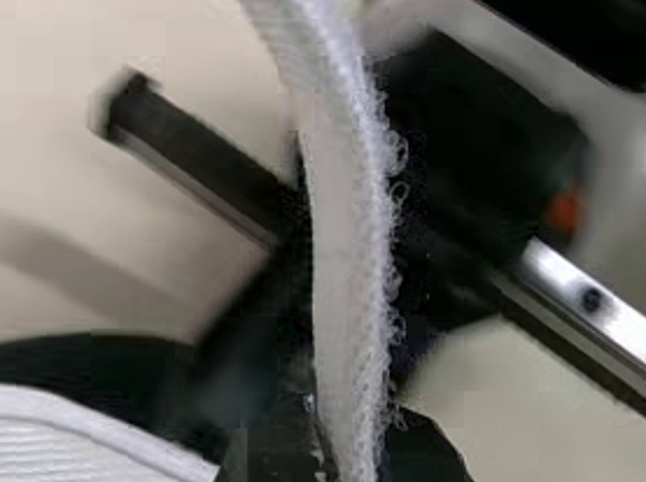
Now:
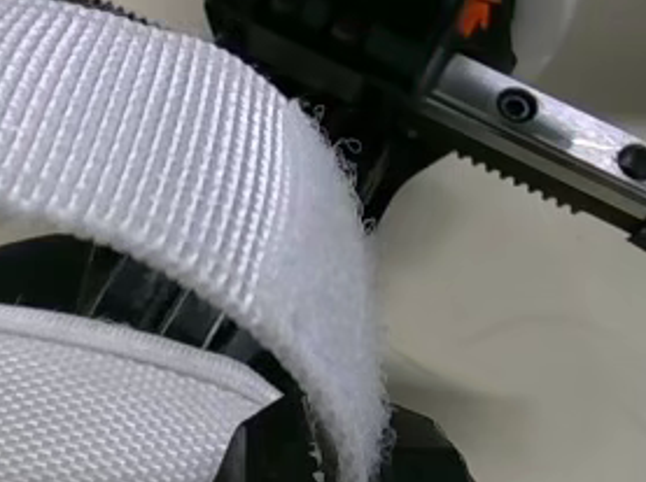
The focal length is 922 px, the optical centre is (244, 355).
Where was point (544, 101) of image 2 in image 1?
[614, 302]
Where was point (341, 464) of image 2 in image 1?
on the gripper
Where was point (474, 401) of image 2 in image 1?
out of view
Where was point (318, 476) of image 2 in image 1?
on the gripper
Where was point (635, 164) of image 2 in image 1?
out of view
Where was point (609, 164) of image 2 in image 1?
out of view
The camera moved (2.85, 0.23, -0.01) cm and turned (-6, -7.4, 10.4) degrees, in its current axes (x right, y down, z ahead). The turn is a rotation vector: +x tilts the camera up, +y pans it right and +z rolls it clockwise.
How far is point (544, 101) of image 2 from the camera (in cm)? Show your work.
Same point in image 1: (614, 302)
Lens distortion: small
Without the rotation = (614, 302) rotated by (6, 7.4, -10.4) degrees = (741, 115)
Disparity in x = 741 − 544 = 197 px
Pixels from centre = 741 − 244 = 497 px
Depth = (focal length × move right − pixels from centre × move ahead) ÷ disparity = (922 × 2.85 − 497 × (-0.01)) ÷ 197 = (2627.7 − (-4.97)) ÷ 197 = 2632.67 ÷ 197 = 13.4 cm
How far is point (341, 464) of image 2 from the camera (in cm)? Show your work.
Same point in image 1: it moves with the camera, so can't triangulate
Depth ≈ 7.5 cm
